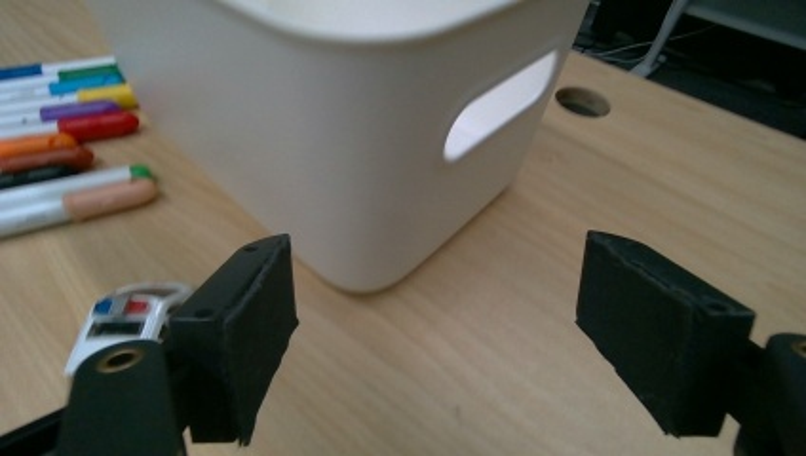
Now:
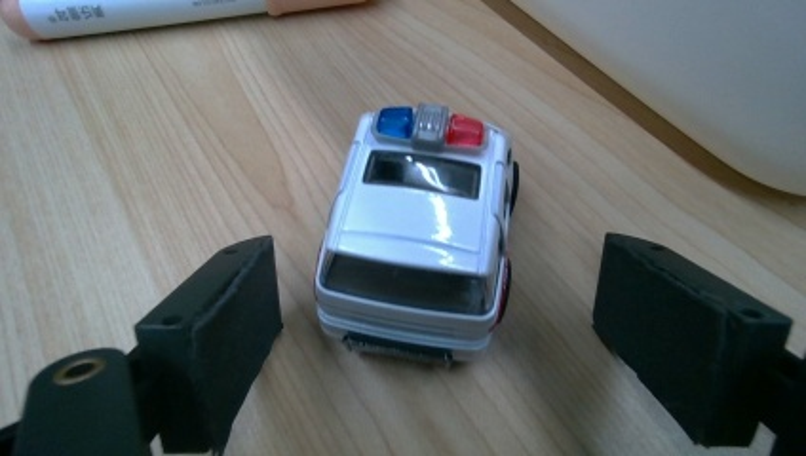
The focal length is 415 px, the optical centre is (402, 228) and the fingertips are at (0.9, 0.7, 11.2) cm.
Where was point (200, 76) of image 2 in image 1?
[22, 270]
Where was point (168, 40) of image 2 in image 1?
out of view
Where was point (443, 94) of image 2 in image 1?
[188, 260]
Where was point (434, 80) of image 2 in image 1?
[183, 251]
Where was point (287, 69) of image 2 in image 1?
[86, 257]
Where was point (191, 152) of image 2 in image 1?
[12, 324]
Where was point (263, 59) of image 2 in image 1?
[69, 252]
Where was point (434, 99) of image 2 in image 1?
[181, 266]
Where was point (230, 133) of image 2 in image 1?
[43, 307]
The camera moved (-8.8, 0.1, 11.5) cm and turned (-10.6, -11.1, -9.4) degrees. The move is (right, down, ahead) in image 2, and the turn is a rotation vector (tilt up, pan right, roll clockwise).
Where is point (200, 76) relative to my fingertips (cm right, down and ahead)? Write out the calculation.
Match in image 1: (22, 270)
Lens distortion: small
Corrected for the turn = (22, 270) rotated by (10.6, 11.1, 9.4) degrees = (150, 144)
Shift in y = 144 - 76 = 68 px
Pixels from centre = 144 - 228 = -84 px
Depth = (focal length × move down - pixels from centre × move ahead) / shift = (415 × 0.1 - (-84) × 11.5) / 68 = (41.5 - (-966)) / 68 = 1007.5 / 68 = 14.8 cm
Right of the camera = (x - centre x) × depth / focal length = (200 - 402) × 14.8 / 415 = -7.2 cm
Down from the camera = (y - centre y) × depth / focal length = (76 - 228) × 14.8 / 415 = -5.4 cm
From the fingertips = (right, down, depth) - fingertips = (-7.2, -5.4, 14.8) - (0.9, 0.7, 11.2) = (-8.1, -6.1, 3.6) cm
Would the fingertips close on that exact spot? no
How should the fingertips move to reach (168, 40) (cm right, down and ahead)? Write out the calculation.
Match in image 1: out of view, so can't triangulate
Estimated depth ≈ 15.3 cm
Right of the camera = (x - centre x) × depth / focal length = (168 - 402) × 15.3 / 415 = -8.6 cm
Down from the camera = (y - centre y) × depth / focal length = (40 - 228) × 15.3 / 415 = -6.9 cm
From the fingertips = (right, down, depth) - fingertips = (-8.6, -6.9, 15.3) - (0.9, 0.7, 11.2) = (-9.5, -7.6, 4.1) cm
Would the fingertips close on that exact spot? no
